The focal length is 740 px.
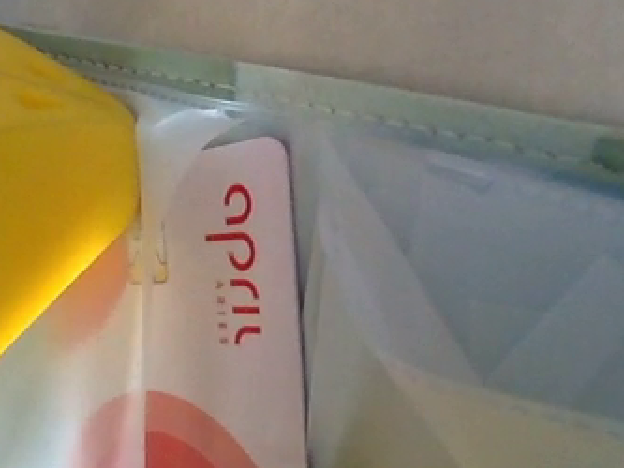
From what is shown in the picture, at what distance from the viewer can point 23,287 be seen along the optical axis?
85 millimetres

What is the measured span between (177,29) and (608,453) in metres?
0.072

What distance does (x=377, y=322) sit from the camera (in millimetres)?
86

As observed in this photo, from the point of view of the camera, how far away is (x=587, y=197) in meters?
0.071

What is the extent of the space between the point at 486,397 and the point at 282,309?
27mm

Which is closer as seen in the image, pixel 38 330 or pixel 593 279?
pixel 593 279

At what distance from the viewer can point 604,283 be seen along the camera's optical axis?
71 mm

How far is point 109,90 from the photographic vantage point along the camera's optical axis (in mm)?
107

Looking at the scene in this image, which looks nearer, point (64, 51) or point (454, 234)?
point (454, 234)

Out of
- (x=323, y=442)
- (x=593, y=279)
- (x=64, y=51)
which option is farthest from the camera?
(x=64, y=51)

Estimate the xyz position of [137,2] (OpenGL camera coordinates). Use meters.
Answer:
(-0.024, 0.032, -0.103)

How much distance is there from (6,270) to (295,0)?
0.149ft

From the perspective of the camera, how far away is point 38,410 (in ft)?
0.430

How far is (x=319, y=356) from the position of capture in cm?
9.2

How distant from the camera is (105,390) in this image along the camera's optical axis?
0.118 meters

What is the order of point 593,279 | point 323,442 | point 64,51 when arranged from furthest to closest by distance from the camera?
point 64,51 → point 323,442 → point 593,279

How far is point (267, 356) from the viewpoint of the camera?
94 mm

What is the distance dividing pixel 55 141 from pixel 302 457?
1.93 inches

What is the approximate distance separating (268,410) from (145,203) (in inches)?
1.28

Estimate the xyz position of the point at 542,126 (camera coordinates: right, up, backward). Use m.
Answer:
(0.021, 0.010, -0.073)

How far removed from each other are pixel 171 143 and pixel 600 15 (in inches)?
2.05

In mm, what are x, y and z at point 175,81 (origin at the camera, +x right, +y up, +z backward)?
(-19, 20, -100)

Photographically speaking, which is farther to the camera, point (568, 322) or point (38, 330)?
point (38, 330)
